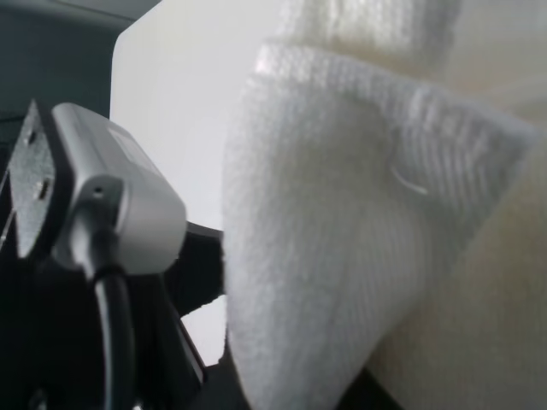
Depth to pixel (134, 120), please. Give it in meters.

0.595 meters.

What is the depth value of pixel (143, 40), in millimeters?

573 millimeters.

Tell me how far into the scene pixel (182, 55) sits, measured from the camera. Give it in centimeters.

48.0 centimeters.

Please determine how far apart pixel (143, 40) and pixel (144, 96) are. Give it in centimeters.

6.3 centimeters.

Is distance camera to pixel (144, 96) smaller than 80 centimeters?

Yes.

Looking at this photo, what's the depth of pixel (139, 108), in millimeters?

581 millimeters.

